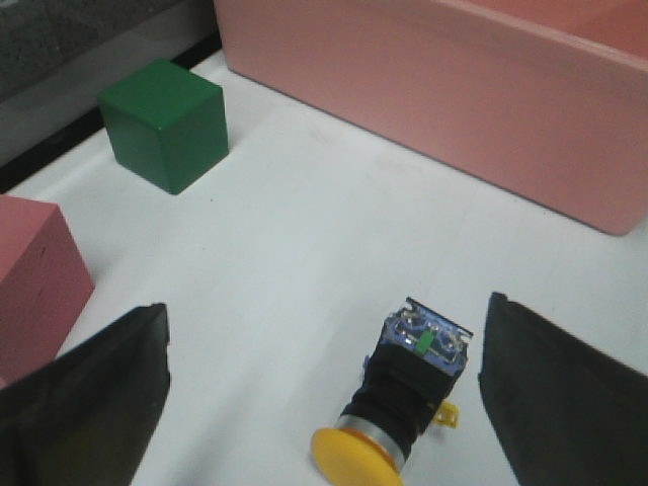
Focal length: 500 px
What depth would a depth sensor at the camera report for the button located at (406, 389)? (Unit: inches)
7.7 in

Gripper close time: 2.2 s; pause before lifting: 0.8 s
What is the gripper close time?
The gripper close time is 2.2 s.

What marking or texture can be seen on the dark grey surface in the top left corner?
Mottled, with a thin line

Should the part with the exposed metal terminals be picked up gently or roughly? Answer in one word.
Gently

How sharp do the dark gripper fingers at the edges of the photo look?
Blurry and out of focus

